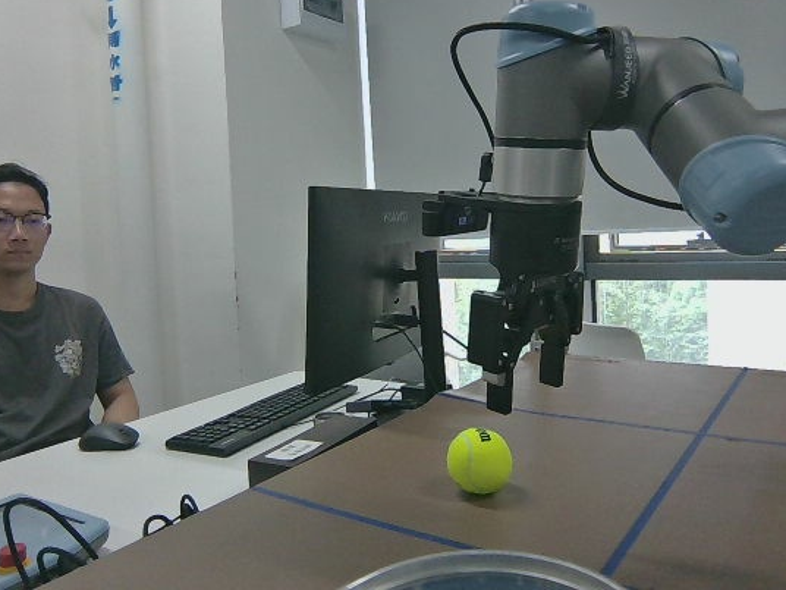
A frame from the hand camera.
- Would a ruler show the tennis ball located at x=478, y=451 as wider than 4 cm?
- yep
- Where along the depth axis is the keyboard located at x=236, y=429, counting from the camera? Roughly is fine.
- It's about 126 cm away.
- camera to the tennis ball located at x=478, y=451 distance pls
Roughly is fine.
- It's 71 cm away.
